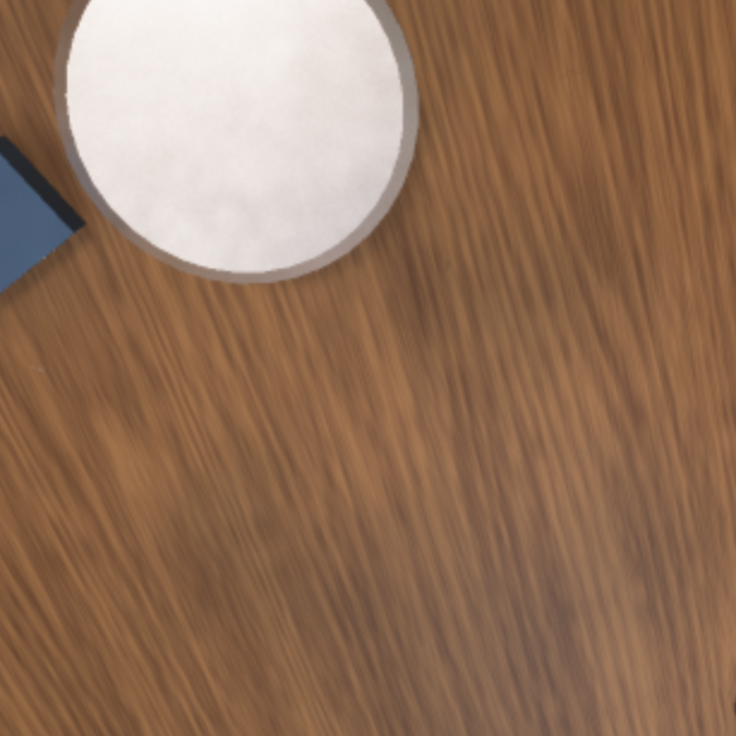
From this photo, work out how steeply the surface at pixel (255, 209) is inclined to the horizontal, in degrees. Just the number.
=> 0
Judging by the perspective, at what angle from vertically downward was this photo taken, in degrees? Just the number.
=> 21
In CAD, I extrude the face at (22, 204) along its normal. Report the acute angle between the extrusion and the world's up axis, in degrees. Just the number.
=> 1
